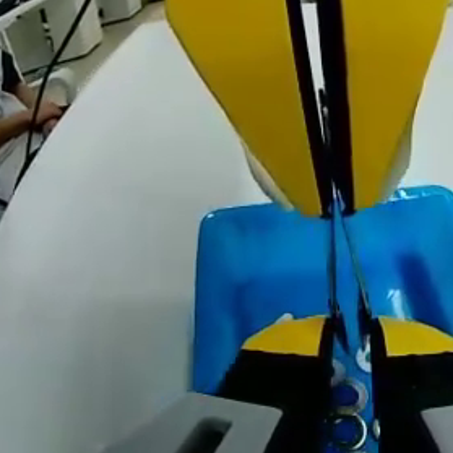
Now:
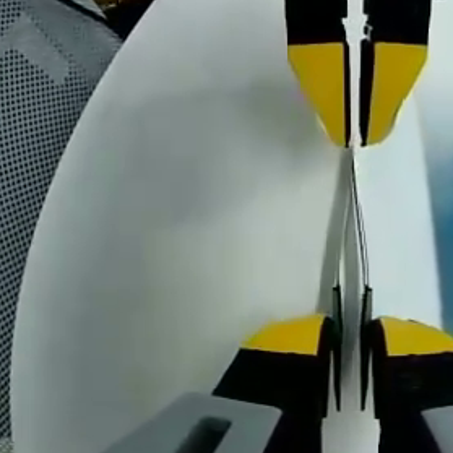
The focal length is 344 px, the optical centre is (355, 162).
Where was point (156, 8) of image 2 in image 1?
[29, 176]
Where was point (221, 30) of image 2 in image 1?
[64, 198]
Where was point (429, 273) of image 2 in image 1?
hidden
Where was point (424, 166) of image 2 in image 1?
[187, 321]
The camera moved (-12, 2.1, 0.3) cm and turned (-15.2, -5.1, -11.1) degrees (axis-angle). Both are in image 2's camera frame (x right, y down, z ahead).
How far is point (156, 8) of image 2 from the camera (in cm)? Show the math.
Match in image 1: (29, 176)
Lens distortion: too large to triangulate
Depth by eye ≈ 22.7 cm
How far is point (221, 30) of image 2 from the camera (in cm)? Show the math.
Match in image 1: (64, 198)
Lens distortion: too large to triangulate
Depth by eye ≈ 21.6 cm
